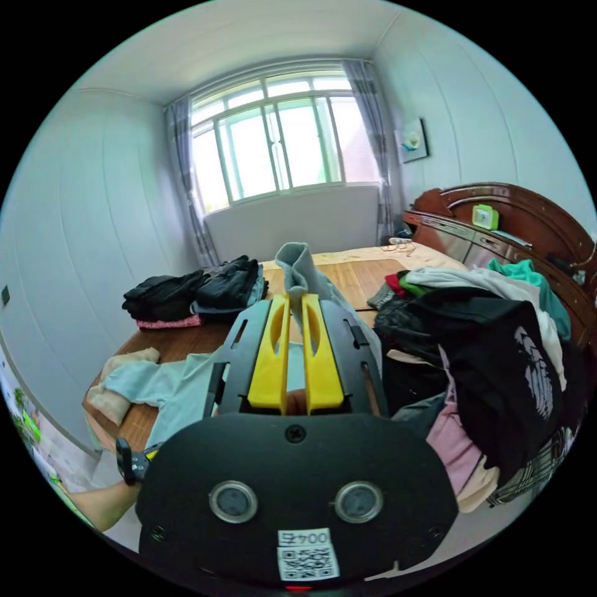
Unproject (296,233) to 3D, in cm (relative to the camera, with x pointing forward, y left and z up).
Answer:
(191.3, 4.7, 80.5)

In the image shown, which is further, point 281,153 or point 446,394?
point 281,153

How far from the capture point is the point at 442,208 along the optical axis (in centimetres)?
99.7

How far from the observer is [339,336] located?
0.09 m

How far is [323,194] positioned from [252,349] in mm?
2056

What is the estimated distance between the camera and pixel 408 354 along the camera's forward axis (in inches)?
16.10

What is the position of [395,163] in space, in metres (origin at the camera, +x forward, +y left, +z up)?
(1.435, -1.092, 1.610)

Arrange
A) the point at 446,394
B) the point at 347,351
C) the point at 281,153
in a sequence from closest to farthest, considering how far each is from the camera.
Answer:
the point at 347,351, the point at 446,394, the point at 281,153

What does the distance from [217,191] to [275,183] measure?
28.40 inches

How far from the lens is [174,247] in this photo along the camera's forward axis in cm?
161.1

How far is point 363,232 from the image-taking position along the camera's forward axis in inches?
73.80

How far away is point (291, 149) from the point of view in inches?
60.11

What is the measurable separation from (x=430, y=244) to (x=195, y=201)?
2452 mm

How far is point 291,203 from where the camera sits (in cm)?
176.1

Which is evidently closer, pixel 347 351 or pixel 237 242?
pixel 347 351

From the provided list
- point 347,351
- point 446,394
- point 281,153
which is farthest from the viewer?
point 281,153

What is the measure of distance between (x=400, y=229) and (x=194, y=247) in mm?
2519

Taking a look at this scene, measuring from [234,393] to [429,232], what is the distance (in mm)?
1562

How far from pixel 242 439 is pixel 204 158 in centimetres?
263.3

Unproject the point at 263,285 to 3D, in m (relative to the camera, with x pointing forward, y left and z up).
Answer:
(0.861, 0.183, 0.090)

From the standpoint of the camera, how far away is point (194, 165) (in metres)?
1.51

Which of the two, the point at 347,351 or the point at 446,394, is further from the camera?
the point at 446,394

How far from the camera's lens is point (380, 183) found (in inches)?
62.22
